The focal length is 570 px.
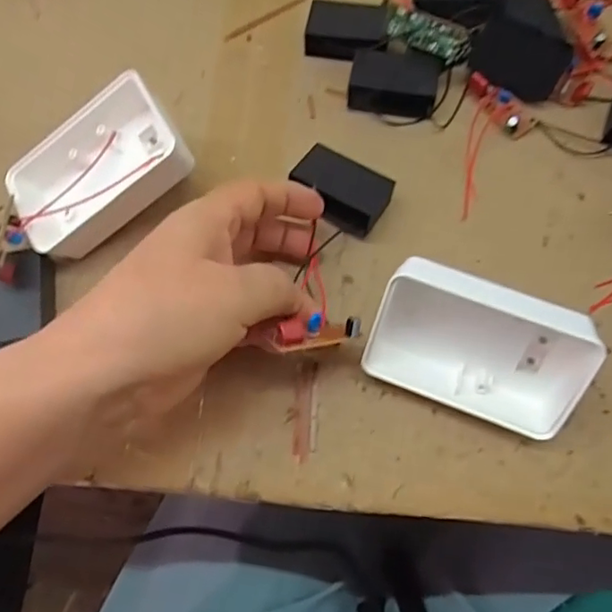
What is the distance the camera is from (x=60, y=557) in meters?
0.63

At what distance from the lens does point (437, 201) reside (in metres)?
0.31

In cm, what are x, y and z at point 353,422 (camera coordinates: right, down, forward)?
(2.3, 5.5, 27.1)

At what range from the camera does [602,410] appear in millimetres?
269

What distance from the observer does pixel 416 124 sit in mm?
325

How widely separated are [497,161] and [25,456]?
0.880ft

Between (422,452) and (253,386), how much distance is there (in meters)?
0.09

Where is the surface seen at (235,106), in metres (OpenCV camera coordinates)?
(-0.041, -0.117, 0.336)

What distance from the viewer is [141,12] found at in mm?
367

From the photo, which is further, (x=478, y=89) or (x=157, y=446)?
(x=478, y=89)

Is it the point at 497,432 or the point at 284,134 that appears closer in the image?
the point at 497,432

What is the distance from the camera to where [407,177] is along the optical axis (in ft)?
1.03

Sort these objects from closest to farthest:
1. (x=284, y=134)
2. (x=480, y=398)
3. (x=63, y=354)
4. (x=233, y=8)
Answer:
(x=63, y=354), (x=480, y=398), (x=284, y=134), (x=233, y=8)

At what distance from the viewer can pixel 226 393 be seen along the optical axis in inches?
10.90

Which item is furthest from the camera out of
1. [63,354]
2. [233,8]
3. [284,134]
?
[233,8]

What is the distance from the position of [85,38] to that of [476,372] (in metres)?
0.31

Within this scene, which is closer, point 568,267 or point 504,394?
point 504,394

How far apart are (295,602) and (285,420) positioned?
0.20 meters

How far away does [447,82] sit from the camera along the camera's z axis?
1.097 ft

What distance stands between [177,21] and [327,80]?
108 millimetres

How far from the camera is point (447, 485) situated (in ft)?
0.85

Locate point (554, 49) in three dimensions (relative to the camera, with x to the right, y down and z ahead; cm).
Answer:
(13.8, -14.2, 31.7)

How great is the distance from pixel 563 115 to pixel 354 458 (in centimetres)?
22.3
